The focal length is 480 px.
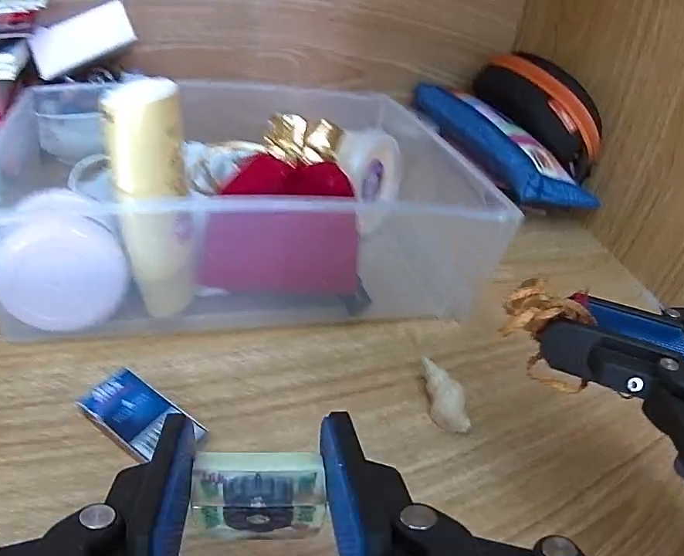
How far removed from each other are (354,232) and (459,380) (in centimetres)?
9.9

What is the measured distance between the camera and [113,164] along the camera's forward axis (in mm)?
157

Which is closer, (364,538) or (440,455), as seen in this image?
(364,538)

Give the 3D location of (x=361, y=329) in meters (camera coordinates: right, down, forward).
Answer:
(0.011, 0.027, 0.252)

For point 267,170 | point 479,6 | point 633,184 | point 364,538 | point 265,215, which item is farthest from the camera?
point 479,6

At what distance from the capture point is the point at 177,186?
18.1 cm

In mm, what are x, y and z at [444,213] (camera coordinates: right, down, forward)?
(48, -30, 214)

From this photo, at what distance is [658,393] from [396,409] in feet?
0.400

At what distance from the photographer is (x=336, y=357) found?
230mm

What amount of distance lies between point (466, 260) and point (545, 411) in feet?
0.308

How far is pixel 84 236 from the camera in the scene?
159 mm

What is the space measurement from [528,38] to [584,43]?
82mm

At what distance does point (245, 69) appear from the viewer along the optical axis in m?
0.403

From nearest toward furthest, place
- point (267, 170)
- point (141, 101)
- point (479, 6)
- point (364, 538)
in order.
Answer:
point (364, 538), point (141, 101), point (267, 170), point (479, 6)

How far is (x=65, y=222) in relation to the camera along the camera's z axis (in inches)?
5.98

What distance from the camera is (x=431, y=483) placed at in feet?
0.614

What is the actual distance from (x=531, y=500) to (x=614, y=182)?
14.14 inches

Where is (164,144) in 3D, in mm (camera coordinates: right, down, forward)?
(-65, -52, 165)

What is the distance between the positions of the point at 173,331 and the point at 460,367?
0.150 meters

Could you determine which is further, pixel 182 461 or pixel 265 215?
pixel 265 215

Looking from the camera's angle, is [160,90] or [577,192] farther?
[577,192]

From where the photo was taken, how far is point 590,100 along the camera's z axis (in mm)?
401

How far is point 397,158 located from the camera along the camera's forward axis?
0.310m
